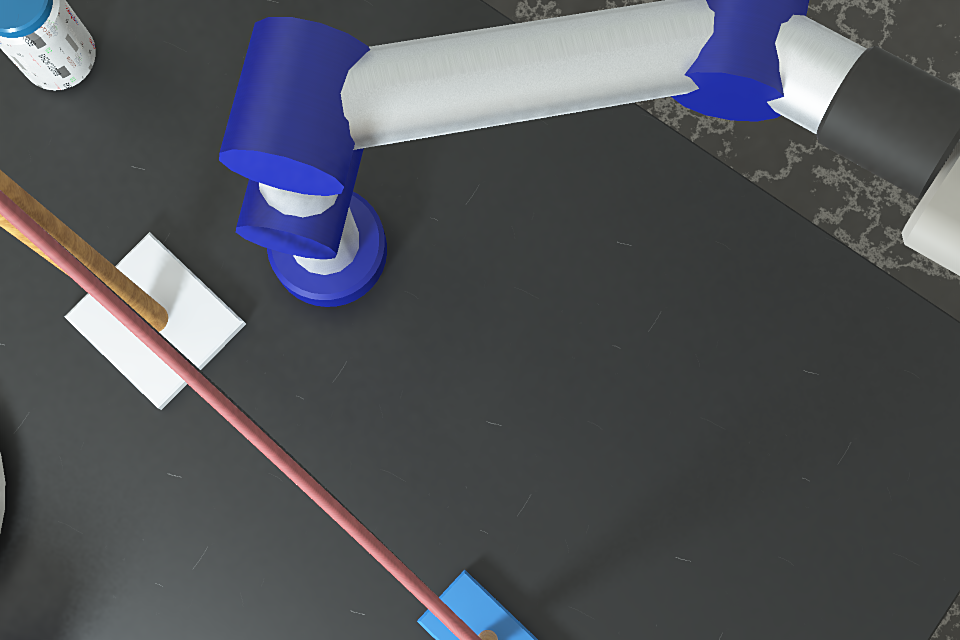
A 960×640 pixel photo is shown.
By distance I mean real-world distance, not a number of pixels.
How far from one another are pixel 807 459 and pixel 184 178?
0.561 m

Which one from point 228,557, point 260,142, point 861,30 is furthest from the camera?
point 861,30

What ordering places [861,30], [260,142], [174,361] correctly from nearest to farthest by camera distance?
[260,142]
[174,361]
[861,30]

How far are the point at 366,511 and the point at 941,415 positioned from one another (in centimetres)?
46.8

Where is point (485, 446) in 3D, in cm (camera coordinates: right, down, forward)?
(0.4, 10.2, 109.7)

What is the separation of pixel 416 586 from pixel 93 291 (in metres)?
0.266

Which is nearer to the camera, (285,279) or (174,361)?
(174,361)

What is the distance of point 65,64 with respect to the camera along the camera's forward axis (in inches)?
43.83

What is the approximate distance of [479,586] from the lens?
1061 millimetres

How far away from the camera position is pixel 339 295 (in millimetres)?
1088

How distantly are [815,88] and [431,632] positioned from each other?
20.41 inches

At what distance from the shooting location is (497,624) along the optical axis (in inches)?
41.55

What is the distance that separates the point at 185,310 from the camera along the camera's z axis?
3.625 ft

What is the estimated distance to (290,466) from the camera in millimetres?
831

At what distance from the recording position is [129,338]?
110.1 cm

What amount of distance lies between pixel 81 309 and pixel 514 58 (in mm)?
501

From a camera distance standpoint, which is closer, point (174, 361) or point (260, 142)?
point (260, 142)

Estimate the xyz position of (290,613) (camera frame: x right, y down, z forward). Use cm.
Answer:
(-14.9, 23.1, 107.3)

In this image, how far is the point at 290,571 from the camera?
42.49 inches

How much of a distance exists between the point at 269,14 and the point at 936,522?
0.692 meters

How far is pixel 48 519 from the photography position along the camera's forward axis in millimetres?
1089

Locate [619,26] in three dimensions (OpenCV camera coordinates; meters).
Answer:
(0.080, -0.167, 0.779)
